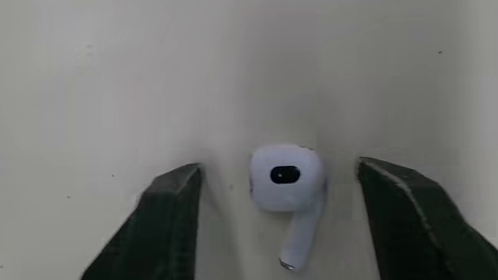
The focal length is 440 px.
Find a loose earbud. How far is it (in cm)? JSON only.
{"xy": [287, 186], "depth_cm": 10.1}
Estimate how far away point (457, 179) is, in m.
0.103
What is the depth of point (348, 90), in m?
0.099
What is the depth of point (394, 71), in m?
0.099
